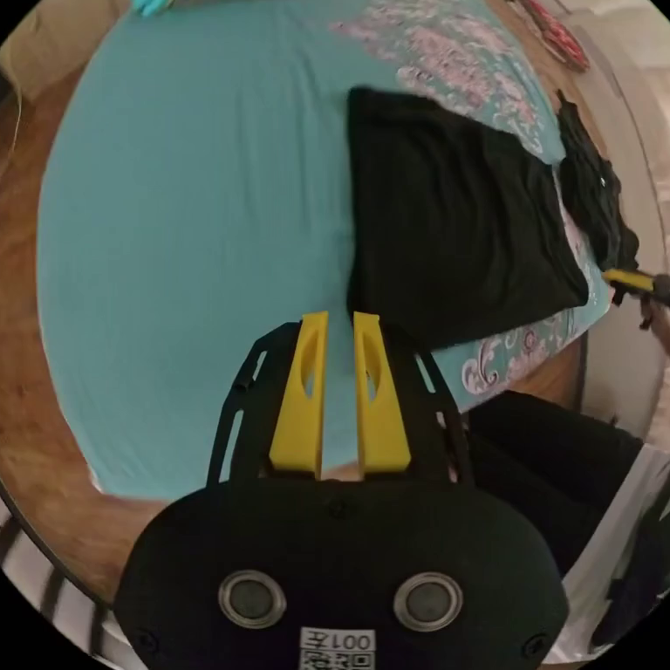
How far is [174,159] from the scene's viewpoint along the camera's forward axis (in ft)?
0.596

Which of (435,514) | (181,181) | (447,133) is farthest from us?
(447,133)

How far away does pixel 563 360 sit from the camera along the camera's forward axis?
136.9 centimetres

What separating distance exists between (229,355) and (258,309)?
0.053 metres

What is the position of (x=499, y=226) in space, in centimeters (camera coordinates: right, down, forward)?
(25.1, -16.3, 29.9)

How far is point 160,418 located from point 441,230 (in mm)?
387

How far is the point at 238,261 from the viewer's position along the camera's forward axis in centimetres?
21.8

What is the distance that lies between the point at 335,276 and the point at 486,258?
0.735 feet

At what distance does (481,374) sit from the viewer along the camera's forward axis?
0.304 meters

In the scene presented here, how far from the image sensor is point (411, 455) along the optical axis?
65 millimetres

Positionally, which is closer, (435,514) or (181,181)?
(435,514)

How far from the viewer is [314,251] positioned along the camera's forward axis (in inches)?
9.32

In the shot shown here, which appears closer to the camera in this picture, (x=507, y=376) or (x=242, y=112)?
(x=242, y=112)

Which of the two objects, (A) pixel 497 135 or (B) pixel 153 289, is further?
(A) pixel 497 135

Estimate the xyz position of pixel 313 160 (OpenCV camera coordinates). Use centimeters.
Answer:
(-2.5, -18.6, 22.3)

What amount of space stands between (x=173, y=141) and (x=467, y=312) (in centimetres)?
40.5

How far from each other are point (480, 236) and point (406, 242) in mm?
131

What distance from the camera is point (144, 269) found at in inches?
7.54

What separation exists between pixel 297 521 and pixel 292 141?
0.304 metres

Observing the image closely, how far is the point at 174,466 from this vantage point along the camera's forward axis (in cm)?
21.8

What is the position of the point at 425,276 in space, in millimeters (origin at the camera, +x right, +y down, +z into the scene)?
(105, -68, 269)

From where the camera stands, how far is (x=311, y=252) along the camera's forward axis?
0.236 metres

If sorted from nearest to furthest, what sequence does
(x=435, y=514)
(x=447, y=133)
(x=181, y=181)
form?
(x=435, y=514) → (x=181, y=181) → (x=447, y=133)
